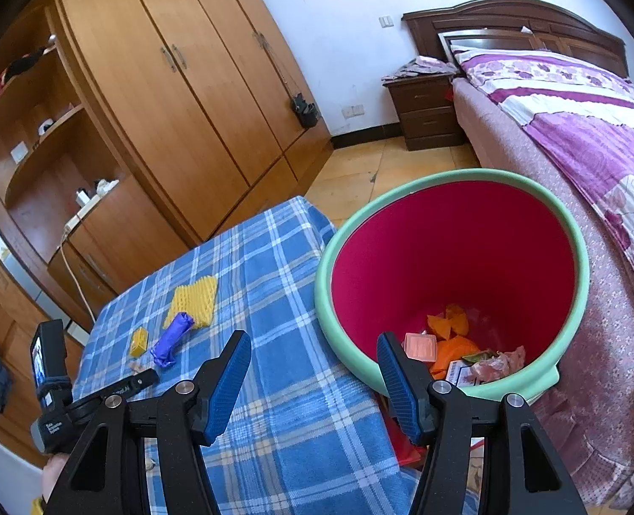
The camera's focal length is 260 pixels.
i need the depth for the point at <505, 286> -> 11.2 inches
How far is the point at <152, 361> from where the picture was taken? -> 11.0 inches
Estimate the camera's range to the point at <433, 168>. -> 54.5 inches
How much distance separates the camera from the point at <201, 297>? -> 12.1 inches
How far off is the point at <505, 286> from the point at <259, 68>? -> 65.1 inches
What distance is the point at <267, 70> from the camera at? -> 52.6 inches
